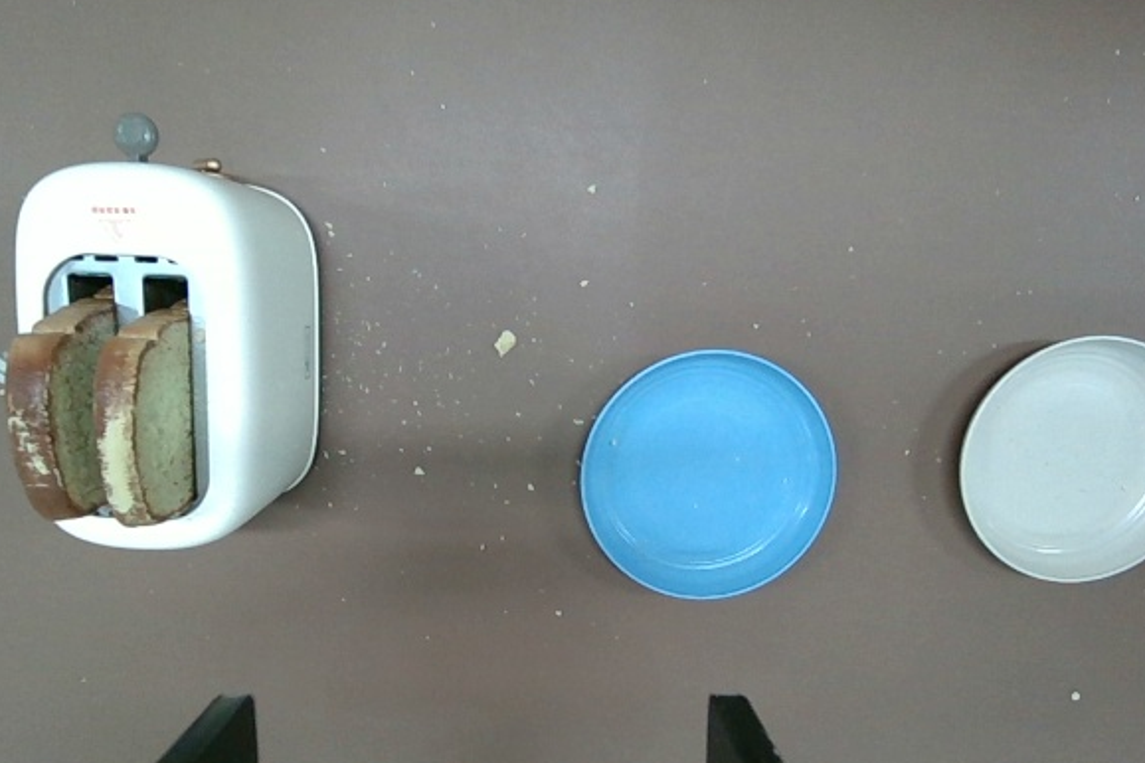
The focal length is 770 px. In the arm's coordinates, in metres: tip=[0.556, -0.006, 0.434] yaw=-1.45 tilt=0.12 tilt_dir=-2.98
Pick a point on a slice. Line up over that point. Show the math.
Slice: at (145, 443)
Going straight down, the gripper lands at: (516, 386)
Offset right in the picture ≈ -0.181 m
Offset up in the picture ≈ 0.010 m (measured in the arm's xy plane; from this camera angle, the point appears below the landing spot)
Picture right, in the arm's axes = (cos(yaw), sin(yaw)) = (cos(-1.45), sin(-1.45)) = (0.121, -0.993)
Picture up, in the arm's axes = (-sin(yaw), cos(yaw)) = (0.993, 0.121)
Move = offset right · picture right + offset up · picture up = -0.181 · (0.121, -0.993) + 0.010 · (0.993, 0.121) = (-0.012, 0.181) m
Target = tip + move = (0.556, -0.006) + (-0.012, 0.181) = (0.544, 0.175) m
Length of the move = √((-0.012)² + 0.181²) = 0.181 m
Lined up before moving (within 0.02 m)? 0.181 ≥ 0.02, so no
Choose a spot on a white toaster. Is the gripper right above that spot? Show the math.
White toaster: at (163, 234)
Going straight down, the gripper lands at: (516, 386)
Offset right in the picture ≈ -0.189 m
Offset up in the picture ≈ 0.115 m
Picture right, in the arm's axes = (cos(yaw), sin(yaw)) = (cos(-1.45), sin(-1.45)) = (0.121, -0.993)
Picture up, in the arm's axes = (-sin(yaw), cos(yaw)) = (0.993, 0.121)
Move = offset right · picture right + offset up · picture up = -0.189 · (0.121, -0.993) + 0.115 · (0.993, 0.121) = (0.091, 0.202) m
Target = tip + move = (0.556, -0.006) + (0.091, 0.202) = (0.647, 0.196) m
Length of the move = √(0.091² + 0.202²) = 0.222 m
Lined up (within 0.02 m)? 0.222 ≥ 0.02, so no
